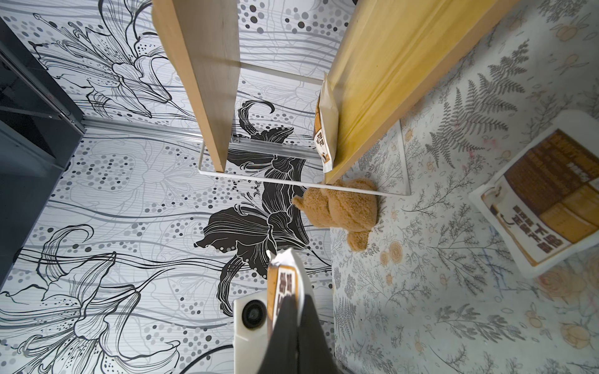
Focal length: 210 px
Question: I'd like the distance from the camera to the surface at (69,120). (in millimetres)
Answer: 781 mm

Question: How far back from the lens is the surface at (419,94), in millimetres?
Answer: 162 mm

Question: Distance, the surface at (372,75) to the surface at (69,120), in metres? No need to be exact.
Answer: 1.09 m

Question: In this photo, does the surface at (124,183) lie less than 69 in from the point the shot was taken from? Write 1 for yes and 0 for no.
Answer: 1

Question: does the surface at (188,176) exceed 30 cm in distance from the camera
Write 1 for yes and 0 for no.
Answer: 1

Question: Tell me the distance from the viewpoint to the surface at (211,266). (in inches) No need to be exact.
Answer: 28 in

